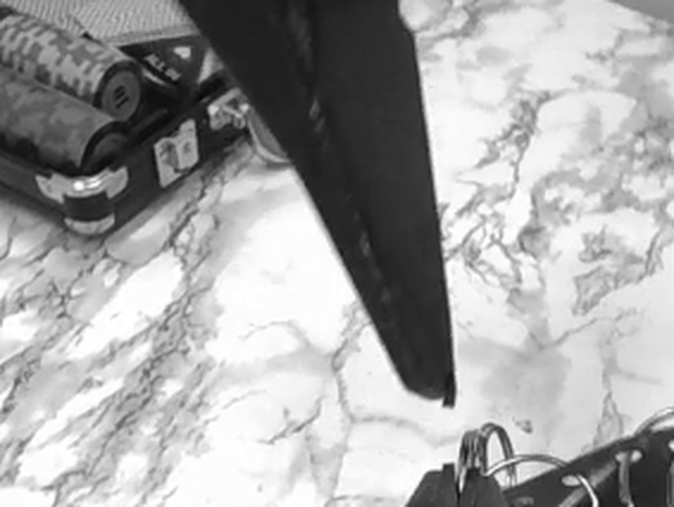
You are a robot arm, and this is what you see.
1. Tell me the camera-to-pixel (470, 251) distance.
Depth: 485mm.
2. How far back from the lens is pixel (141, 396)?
Maybe 403mm.
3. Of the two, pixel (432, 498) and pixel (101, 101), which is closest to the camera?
It looks like pixel (432, 498) is nearer.
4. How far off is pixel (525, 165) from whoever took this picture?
544mm or so.
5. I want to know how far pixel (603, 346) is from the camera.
438mm, roughly.
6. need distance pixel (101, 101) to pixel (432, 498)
Roughly 405mm.
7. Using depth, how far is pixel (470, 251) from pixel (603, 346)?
Somewhere around 88mm.
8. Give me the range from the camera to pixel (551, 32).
Somewhere near 663mm.
